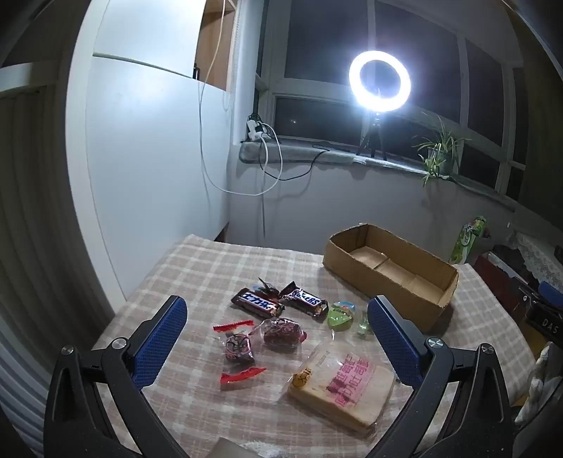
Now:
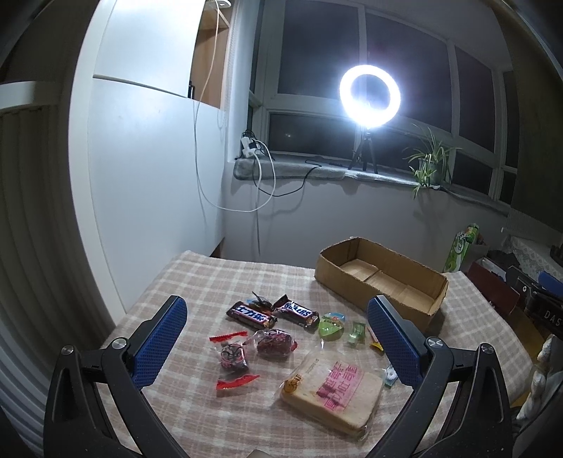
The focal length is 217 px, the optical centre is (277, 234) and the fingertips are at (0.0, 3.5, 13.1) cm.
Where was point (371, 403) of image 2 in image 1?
[382, 398]
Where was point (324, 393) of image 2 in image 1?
[335, 388]
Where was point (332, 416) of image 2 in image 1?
[342, 412]
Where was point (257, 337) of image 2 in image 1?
[264, 326]
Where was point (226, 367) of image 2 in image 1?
[230, 359]
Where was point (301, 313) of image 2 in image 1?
[309, 301]
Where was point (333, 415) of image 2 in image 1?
[343, 412]
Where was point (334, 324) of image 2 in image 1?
[344, 313]
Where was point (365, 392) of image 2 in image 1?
[376, 386]
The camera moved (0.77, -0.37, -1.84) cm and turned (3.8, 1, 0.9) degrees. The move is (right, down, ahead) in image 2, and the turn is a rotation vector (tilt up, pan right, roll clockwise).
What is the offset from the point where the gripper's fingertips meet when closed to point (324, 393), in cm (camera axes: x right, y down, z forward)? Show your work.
Match in image 1: (335, 388)
Lens distortion: too large to triangulate
Estimated depth ≈ 18.4 cm
Right of the camera ≈ 5.1 cm
Down from the camera ≈ 17.1 cm
Offset = (right, down, depth) − fingertips = (5.1, 17.1, 18.4) − (0.0, 3.5, 13.1) = (5.1, 13.6, 5.3) cm
Would closing now pinch that exact spot? no
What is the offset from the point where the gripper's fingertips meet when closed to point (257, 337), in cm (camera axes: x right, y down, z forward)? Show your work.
Match in image 1: (264, 326)
Lens distortion: small
Corrected for the turn = (264, 326) rotated by (-3.8, -1, -0.9) degrees = (261, 344)
Shift in y = 344 − 337 = 7 px, too small to triangulate
Estimated depth ≈ 27.7 cm
Right of the camera ≈ -2.8 cm
Down from the camera ≈ 14.2 cm
Offset = (right, down, depth) − fingertips = (-2.8, 14.2, 27.7) − (0.0, 3.5, 13.1) = (-2.8, 10.7, 14.6) cm
Would closing now pinch that exact spot? no
